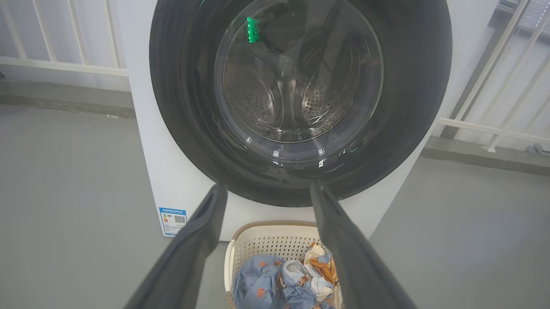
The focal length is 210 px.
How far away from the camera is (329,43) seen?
14.32 inches

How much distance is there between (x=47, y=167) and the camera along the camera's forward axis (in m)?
0.752

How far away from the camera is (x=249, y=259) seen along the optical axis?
1.807ft

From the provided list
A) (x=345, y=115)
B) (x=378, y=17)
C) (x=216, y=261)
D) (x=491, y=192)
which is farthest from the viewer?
(x=491, y=192)

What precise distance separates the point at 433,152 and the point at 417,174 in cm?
32.6

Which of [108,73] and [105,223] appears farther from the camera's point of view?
[108,73]

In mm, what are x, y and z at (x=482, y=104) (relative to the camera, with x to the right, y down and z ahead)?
(1149, -246, 1130)

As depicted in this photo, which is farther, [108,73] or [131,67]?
[108,73]

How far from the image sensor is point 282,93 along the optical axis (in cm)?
42.3

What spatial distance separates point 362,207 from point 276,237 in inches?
9.01

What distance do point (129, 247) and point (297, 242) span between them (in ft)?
1.454

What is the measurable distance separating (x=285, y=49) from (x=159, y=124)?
0.271m

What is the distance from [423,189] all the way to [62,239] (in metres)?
1.312

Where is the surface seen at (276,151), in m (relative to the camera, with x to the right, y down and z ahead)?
(0.005, 0.007, 0.469)

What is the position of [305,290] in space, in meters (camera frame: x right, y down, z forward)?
(0.065, 0.297, 0.443)

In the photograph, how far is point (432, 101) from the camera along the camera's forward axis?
0.337m

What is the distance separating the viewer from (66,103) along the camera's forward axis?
1075mm

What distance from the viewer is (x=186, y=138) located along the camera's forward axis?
1.258 feet

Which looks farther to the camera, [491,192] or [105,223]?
[491,192]

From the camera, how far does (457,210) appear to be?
853mm

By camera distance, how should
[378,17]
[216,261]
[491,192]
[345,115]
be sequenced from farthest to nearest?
[491,192] > [216,261] > [345,115] > [378,17]

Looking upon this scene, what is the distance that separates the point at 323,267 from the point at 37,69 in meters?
1.702

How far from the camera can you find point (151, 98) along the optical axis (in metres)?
0.377
